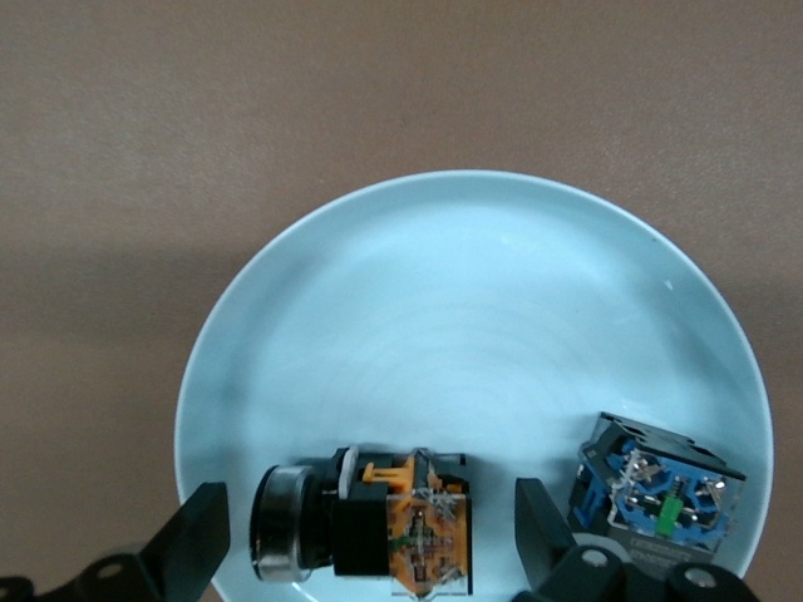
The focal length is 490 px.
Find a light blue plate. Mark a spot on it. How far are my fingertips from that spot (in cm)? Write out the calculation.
Where the fingertips would meet: at (375, 490), depth ~ 16.4 cm
Light blue plate: at (467, 312), depth ~ 16.0 cm
Ahead = object depth - fingertip depth = 16.0 - 16.4 = -0.4 cm
Right of the fingertips ~ 3.1 cm
Down from the fingertips ~ -6.0 cm
Distance = sqrt(ahead**2 + right**2 + down**2) = sqrt((-0.4)**2 + 3.1**2 + (-6.0)**2) = 6.8 cm
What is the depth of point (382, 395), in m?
0.166
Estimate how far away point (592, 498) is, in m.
0.149
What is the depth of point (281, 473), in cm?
15.3
